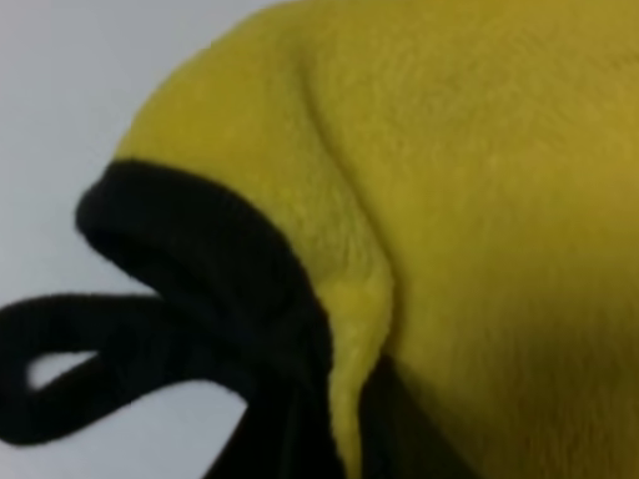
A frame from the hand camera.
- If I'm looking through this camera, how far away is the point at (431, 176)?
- Roughly 115 mm.
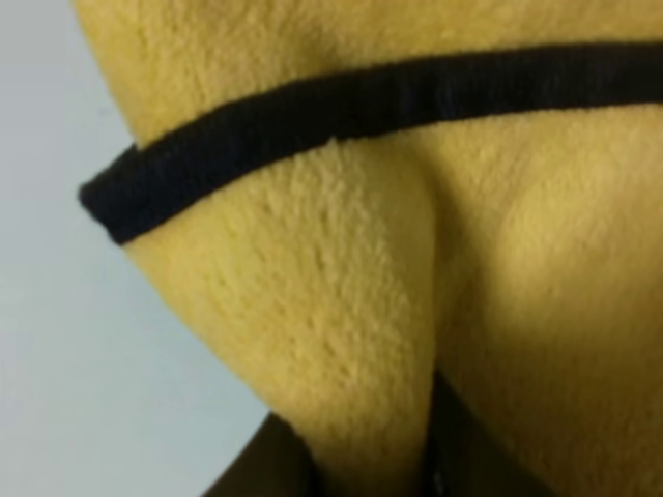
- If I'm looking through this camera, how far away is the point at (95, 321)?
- Roughly 175 mm.
